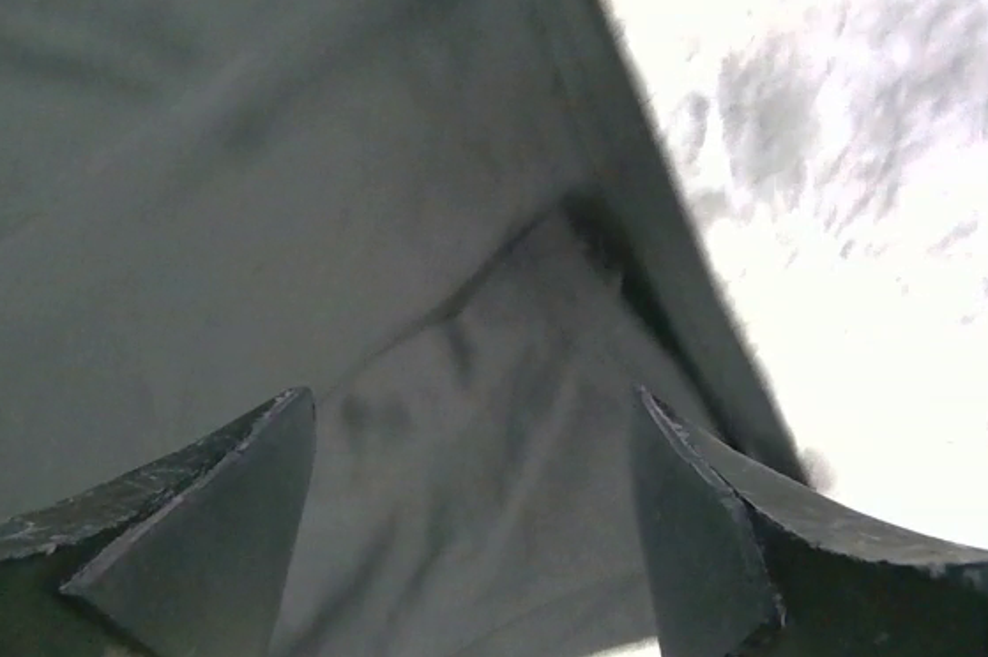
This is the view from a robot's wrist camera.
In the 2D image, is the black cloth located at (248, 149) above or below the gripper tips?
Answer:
Above.
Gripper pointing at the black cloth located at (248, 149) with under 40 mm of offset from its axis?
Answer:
No.
